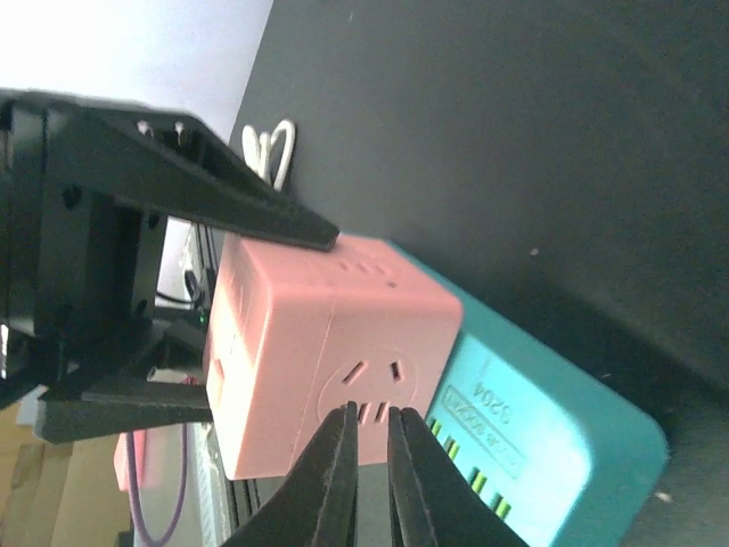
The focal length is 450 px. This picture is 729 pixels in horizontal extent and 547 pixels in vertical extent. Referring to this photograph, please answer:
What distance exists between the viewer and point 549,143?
15.8 centimetres

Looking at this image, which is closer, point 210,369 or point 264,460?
point 264,460

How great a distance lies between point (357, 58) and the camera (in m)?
0.310

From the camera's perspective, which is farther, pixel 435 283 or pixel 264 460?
pixel 435 283

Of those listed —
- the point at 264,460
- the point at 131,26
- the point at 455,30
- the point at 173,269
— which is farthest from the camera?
the point at 173,269

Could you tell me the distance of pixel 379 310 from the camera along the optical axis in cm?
11.5

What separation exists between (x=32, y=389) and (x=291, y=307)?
0.111 meters

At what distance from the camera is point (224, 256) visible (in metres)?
0.146

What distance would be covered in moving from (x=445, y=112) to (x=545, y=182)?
7.6 cm

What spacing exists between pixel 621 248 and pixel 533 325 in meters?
0.037

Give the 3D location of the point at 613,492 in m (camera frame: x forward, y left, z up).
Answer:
(0.100, -0.058, -0.050)

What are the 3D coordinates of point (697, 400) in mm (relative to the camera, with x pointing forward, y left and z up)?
(108, -83, -31)

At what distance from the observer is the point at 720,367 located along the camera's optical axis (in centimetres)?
10.5

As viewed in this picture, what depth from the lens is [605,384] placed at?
12.8cm

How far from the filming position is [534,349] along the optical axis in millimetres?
125

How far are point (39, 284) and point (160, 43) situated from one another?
585 mm

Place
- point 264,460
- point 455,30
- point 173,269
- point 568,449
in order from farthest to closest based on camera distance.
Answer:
point 173,269 → point 455,30 → point 264,460 → point 568,449

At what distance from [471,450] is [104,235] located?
0.441 ft

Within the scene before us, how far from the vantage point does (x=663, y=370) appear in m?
0.115

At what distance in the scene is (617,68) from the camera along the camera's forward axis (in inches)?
5.52

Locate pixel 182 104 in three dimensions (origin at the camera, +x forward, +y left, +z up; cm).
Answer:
(64.2, 25.7, 24.8)

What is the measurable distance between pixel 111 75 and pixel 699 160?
68.0 centimetres

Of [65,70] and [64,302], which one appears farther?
[65,70]
